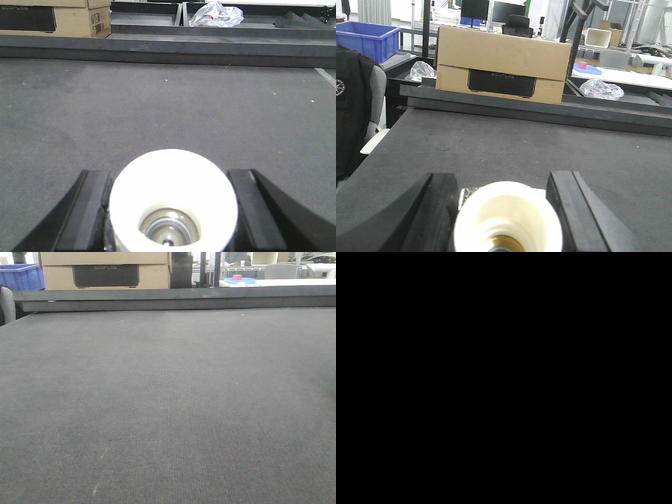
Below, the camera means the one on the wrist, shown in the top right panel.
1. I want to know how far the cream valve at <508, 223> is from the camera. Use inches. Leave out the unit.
3.7
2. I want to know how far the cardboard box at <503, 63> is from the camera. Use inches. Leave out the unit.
35.2
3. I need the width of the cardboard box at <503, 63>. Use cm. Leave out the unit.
21.2
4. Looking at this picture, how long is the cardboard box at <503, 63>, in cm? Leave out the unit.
46.1
